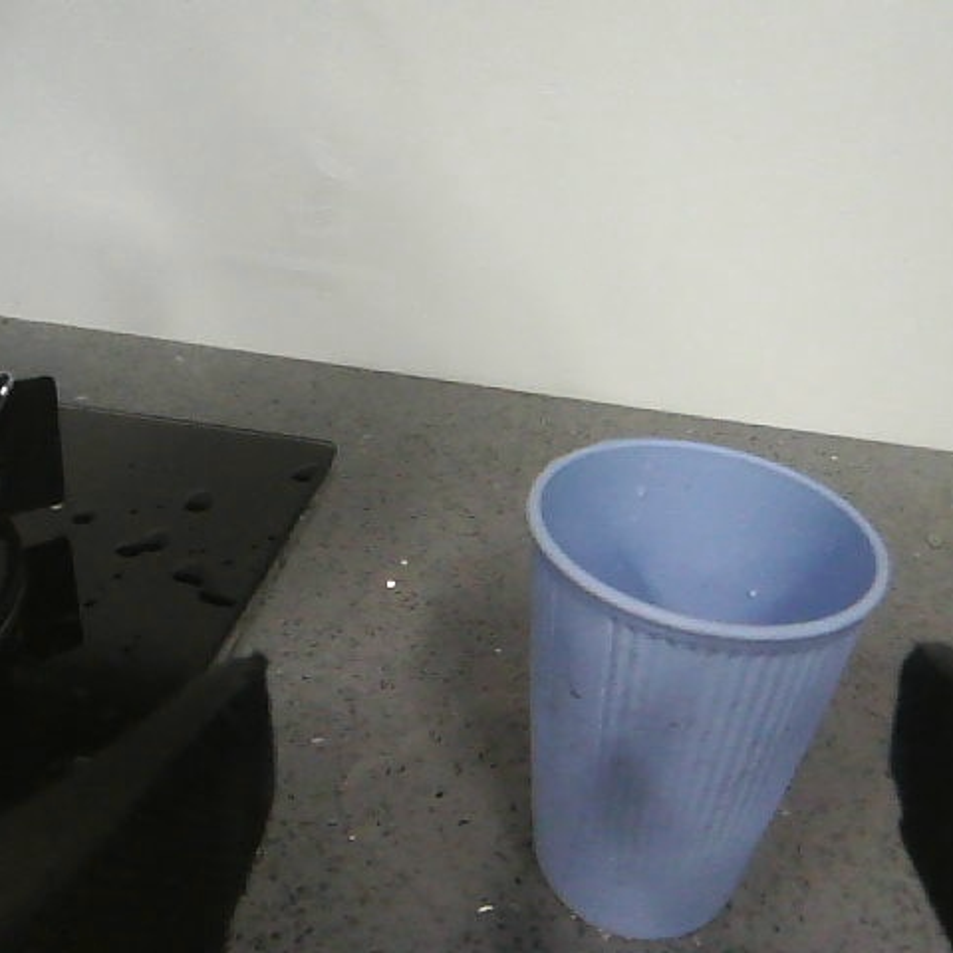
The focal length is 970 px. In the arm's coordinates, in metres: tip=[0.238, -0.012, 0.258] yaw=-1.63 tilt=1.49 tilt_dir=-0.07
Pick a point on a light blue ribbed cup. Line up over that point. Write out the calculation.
Light blue ribbed cup: at (707, 580)
Spot straight below the gripper: below the image
Gap right in the image ≈ 0.039 m
Gap up in the image ≈ 0.133 m
Image right, in the arm's axes = (cos(yaw), sin(yaw)) = (cos(-1.63), sin(-1.63)) = (-0.059, -0.998)
Image up, in the arm's axes = (-sin(yaw), cos(yaw)) = (0.998, -0.059)
Move = gap right × image right + gap up × image up = 0.039 × (-0.059, -0.998) + 0.133 × (0.998, -0.059) = (0.130, -0.047) m
Target = tip + move = (0.238, -0.012) + (0.130, -0.047) = (0.368, -0.059) m
Distance to move = √(0.130² + (-0.047)²) = 0.138 m
Lined up already (within 0.02 m)? 0.138 ≥ 0.02, so no
